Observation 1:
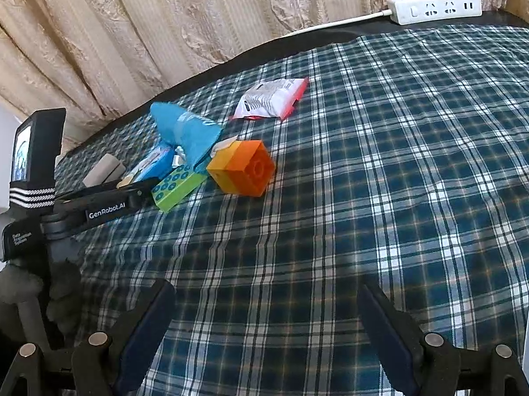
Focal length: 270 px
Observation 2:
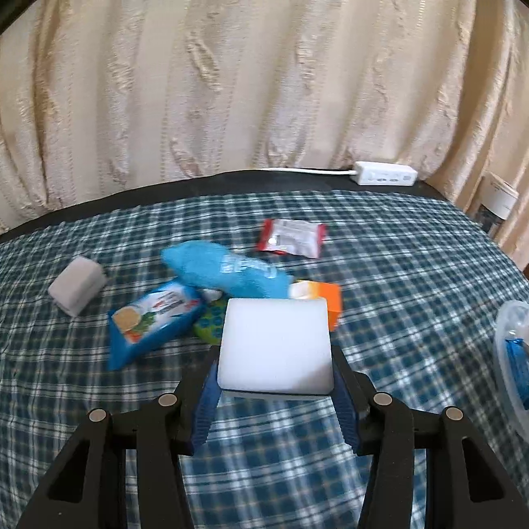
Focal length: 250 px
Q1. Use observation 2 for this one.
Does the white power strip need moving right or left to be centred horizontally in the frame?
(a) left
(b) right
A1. a

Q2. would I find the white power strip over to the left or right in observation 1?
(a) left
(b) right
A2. b

